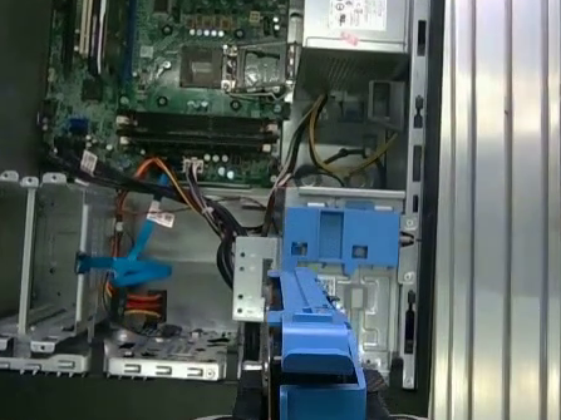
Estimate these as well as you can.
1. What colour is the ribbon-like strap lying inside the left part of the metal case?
The strap is blue.
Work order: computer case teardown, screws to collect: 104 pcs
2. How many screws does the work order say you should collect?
The work order says to collect 104 screws.
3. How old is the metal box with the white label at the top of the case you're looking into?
Can't tell from a photo.
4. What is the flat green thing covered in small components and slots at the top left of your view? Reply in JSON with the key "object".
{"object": "circuit board"}
5. Can you tell me whether the point at x=236, y=282 or the spot at pixel x=315, y=386 is closer to the camera?
spot at pixel x=315, y=386
